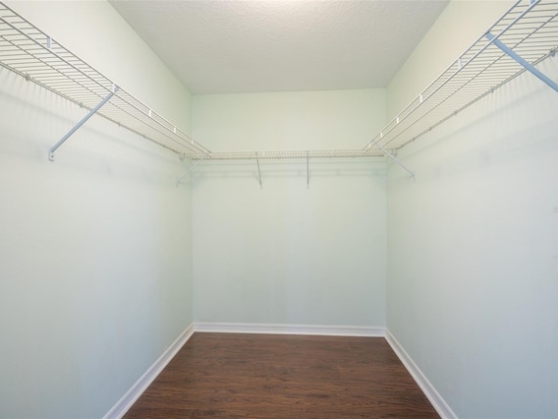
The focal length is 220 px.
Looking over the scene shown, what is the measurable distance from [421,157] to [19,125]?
2.32 m

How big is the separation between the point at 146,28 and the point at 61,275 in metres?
1.68

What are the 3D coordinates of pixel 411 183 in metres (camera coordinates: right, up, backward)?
(1.10, 0.22, -1.89)

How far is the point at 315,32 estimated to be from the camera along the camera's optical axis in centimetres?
160

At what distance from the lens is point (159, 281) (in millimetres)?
1884

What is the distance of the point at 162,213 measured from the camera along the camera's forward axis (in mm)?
1933

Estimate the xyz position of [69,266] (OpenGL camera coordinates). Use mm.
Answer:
(-1068, -287, -1110)

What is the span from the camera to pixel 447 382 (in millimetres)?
1462

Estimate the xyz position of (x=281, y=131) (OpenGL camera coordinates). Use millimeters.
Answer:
(23, 850, -2427)

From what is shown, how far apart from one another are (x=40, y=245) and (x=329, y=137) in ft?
7.73

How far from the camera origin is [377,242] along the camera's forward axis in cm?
240

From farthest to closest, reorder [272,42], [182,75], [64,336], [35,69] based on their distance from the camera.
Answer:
[182,75], [272,42], [64,336], [35,69]

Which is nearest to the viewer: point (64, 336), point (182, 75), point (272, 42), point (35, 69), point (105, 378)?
point (35, 69)

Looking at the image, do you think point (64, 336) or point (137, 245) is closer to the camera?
point (64, 336)

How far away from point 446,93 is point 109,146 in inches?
79.1

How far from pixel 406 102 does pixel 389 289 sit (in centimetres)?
178

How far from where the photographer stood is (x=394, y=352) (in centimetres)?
215

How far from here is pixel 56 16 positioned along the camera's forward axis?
40.6 inches

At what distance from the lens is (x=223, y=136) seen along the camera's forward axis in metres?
2.47

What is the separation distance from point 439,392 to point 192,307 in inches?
89.4

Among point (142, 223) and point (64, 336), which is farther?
point (142, 223)

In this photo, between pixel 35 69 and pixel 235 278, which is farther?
pixel 235 278

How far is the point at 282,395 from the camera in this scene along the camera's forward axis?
5.36ft
